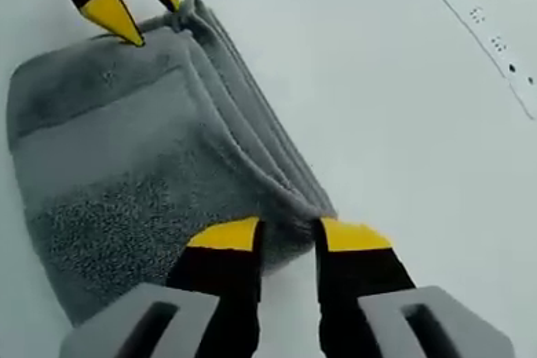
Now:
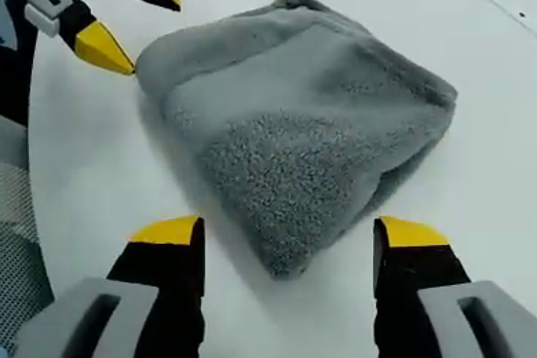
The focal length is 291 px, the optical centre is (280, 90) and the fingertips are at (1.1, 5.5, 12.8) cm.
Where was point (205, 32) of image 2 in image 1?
[59, 64]
